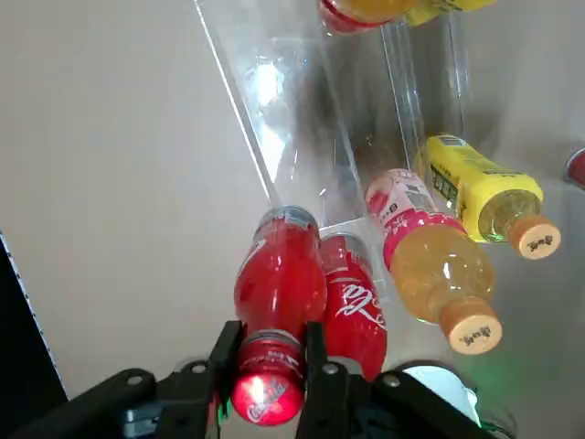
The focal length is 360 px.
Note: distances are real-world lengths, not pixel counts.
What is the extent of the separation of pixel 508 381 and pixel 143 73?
74.9 centimetres

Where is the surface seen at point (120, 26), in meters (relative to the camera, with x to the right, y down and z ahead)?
(-0.199, -0.227, 0.402)

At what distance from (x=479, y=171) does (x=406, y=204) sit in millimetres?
76

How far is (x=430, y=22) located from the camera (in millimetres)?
386

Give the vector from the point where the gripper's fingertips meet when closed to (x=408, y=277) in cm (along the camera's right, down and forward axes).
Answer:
(8.6, -1.5, 8.5)

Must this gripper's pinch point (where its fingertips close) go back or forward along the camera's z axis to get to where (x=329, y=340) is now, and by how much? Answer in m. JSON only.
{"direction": "forward", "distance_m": 0.065}

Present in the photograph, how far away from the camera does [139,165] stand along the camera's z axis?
47.5 centimetres

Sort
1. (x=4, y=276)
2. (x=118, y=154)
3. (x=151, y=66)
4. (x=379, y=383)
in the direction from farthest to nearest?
(x=4, y=276), (x=118, y=154), (x=151, y=66), (x=379, y=383)

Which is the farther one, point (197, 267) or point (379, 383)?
point (197, 267)

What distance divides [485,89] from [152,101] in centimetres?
40.2

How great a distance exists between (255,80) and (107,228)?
305mm

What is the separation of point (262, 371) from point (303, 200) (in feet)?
1.232

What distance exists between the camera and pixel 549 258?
50.9 cm

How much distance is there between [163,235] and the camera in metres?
0.520

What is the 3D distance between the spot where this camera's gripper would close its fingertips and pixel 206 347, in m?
0.506

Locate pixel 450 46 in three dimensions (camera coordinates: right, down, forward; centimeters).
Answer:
(17.5, -20.0, 39.5)

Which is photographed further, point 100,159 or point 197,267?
point 197,267

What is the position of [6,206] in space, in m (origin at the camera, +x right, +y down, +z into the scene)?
(-0.418, -0.027, 0.511)

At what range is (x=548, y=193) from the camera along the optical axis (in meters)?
0.465

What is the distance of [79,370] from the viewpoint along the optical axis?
2.147ft

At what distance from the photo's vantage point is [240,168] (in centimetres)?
47.0

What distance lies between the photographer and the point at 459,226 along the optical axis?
0.854 feet

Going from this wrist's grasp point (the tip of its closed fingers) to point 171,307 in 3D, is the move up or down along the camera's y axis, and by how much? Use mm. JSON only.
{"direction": "down", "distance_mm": 85}

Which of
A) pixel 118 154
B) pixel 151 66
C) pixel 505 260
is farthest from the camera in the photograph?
pixel 505 260

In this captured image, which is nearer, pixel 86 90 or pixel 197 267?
pixel 86 90

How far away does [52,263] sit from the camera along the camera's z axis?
552mm

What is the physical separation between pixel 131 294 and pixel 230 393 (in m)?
0.512
